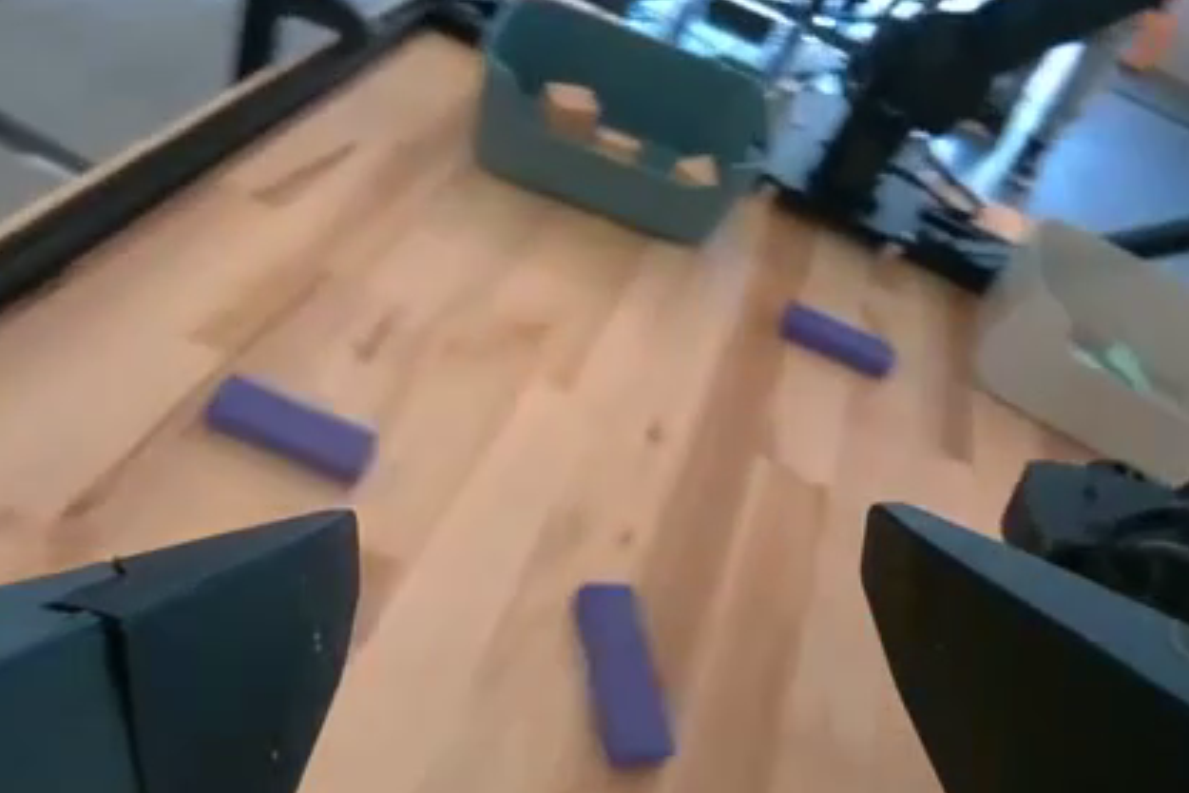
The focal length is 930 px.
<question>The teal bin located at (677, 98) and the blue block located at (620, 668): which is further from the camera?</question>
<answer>The teal bin, by depth.</answer>
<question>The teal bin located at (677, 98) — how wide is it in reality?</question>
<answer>Roughly 18.5 cm.</answer>
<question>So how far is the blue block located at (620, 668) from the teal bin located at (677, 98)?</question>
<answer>Roughly 46.0 cm in a straight line.</answer>
